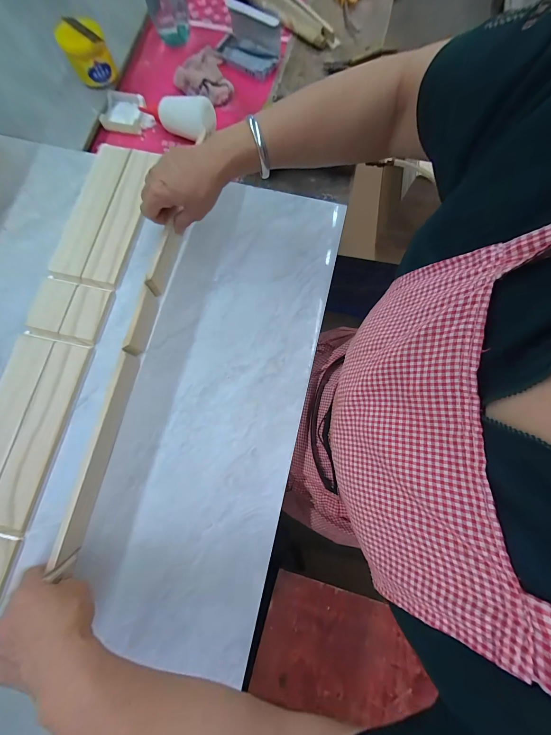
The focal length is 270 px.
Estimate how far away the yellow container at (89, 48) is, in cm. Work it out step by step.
Opposite edges: (68, 16), (104, 88)
True span ~ 15.1 cm
Span in the image = sqrt((104 - 68)**2 + (88 - 16)**2) = 80 px
Depth = focal length * true span / span in the image = 270 * 15.1 / 80 = 51.0 cm
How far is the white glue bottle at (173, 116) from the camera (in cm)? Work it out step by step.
Opposite edges: (140, 111), (215, 111)
True span ~ 14.3 cm
Span in the image = 215 - 140 = 75 px
Depth = focal length * true span / span in the image = 270 * 14.3 / 75 = 51.5 cm
